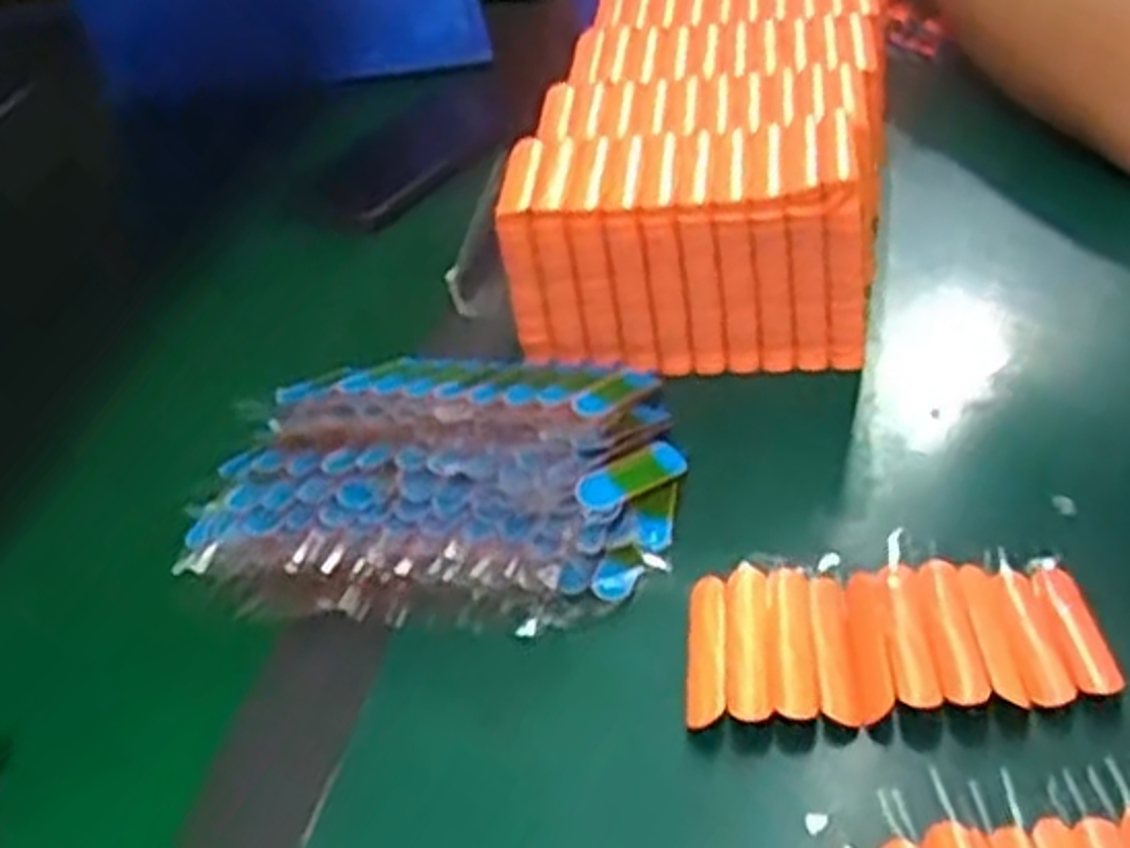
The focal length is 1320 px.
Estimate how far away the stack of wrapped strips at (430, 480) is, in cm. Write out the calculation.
Endpoints: (194, 515), (670, 544)
Actual size: about 19.4 cm
Apparent size = sqrt((670 - 194)^2 + (544 - 515)^2) = 477 px
Distance = focal length * actual size / apparent size = 1320 * 19.4 / 477 = 53.7 cm
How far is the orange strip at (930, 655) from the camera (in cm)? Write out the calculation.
Endpoints: (686, 653), (1106, 639)
Actual size: about 14.8 cm
Apparent size = sqrt((1106 - 686)^2 + (653 - 639)^2) = 420 px
Distance = focal length * actual size / apparent size = 1320 * 14.8 / 420 = 46.5 cm
